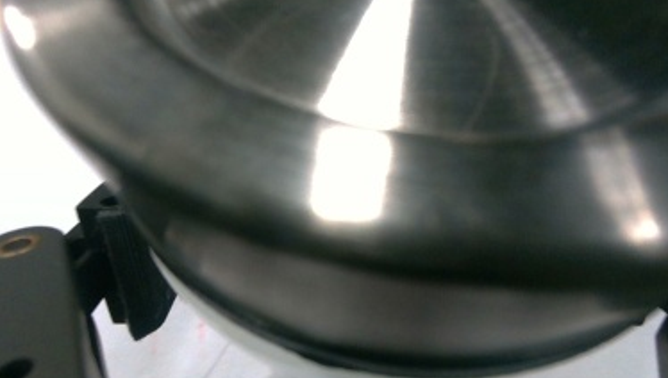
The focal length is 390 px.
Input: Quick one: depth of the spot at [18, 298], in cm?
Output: 5.5 cm
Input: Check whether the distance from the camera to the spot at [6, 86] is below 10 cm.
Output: no
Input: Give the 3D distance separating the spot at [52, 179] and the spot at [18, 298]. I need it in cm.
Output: 21.7 cm
